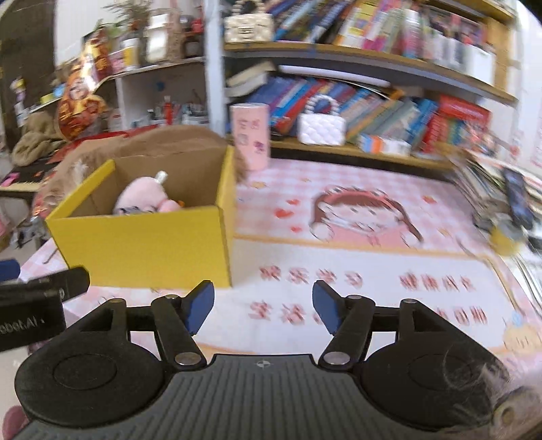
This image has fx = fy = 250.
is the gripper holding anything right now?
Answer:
no, it looks empty
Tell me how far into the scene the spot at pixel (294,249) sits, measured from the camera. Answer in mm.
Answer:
370 millimeters
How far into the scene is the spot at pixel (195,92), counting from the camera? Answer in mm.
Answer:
832 millimeters
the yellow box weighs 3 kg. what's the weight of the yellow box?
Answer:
3 kg
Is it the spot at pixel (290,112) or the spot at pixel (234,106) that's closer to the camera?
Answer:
the spot at pixel (234,106)
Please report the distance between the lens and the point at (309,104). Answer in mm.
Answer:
633 millimeters
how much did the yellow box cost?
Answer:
i can't tell its price from a photo.
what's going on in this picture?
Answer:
a black gripper is over a white table with a pink and purple pattern, with a yellow box on the left and cluttered shelves of books at the back.
